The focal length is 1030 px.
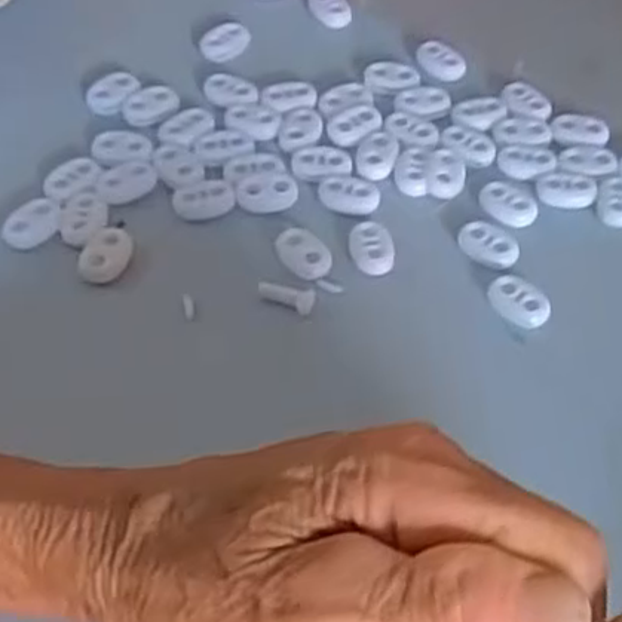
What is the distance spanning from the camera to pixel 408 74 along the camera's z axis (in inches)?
16.15

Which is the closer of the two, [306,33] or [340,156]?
[340,156]

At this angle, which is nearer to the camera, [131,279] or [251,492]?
[251,492]

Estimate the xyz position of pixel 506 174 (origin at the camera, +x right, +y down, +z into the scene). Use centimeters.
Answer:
(7.3, -5.0, 37.8)

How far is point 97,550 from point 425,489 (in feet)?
0.252

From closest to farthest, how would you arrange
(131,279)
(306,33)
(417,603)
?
(417,603) < (131,279) < (306,33)

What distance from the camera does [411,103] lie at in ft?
1.315

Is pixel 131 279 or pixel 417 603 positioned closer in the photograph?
pixel 417 603

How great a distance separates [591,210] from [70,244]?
0.184 m

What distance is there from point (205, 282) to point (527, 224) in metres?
0.115

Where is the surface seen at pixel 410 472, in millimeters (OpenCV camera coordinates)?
(21, 34, 214)

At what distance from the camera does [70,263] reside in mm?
359

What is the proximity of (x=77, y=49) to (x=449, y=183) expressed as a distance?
6.26 inches

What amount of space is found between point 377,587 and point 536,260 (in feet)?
0.588

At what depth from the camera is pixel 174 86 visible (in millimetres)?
413

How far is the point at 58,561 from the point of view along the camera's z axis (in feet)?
0.782

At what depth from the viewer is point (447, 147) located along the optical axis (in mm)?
385

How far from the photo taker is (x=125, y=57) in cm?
42.5

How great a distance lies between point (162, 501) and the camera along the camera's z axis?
23.1 cm

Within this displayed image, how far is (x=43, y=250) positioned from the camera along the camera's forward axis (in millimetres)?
363

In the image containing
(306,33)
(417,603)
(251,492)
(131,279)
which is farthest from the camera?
(306,33)

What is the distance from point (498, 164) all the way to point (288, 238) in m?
0.087

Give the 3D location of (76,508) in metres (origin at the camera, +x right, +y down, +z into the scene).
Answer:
(-0.054, 0.046, 0.242)
